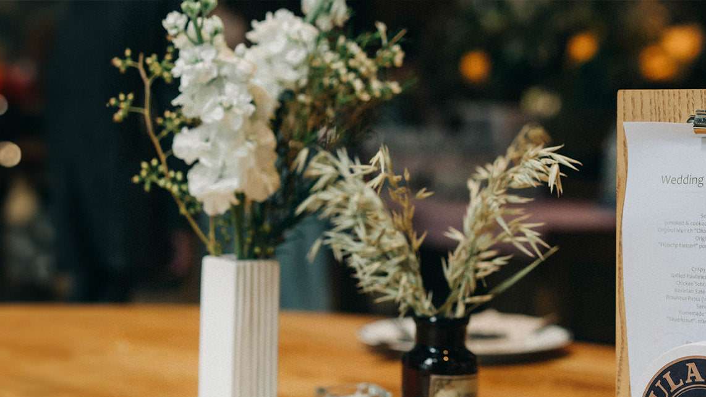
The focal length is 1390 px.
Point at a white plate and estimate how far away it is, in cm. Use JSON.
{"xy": [477, 334], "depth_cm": 137.7}
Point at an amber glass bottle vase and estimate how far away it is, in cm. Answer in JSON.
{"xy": [439, 392], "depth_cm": 93.3}
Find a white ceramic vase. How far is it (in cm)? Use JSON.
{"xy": [238, 344], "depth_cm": 100.7}
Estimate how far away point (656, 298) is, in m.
0.83
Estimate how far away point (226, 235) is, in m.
1.01
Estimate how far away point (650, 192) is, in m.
0.84
